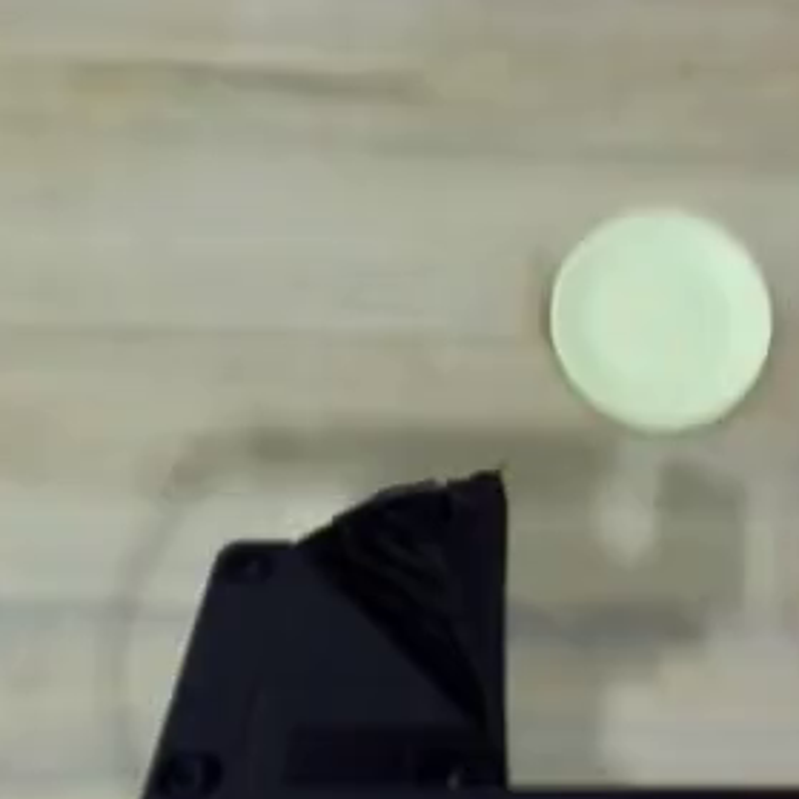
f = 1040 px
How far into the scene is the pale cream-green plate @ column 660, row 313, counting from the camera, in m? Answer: around 0.542 metres
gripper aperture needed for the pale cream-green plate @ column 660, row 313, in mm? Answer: around 115 millimetres
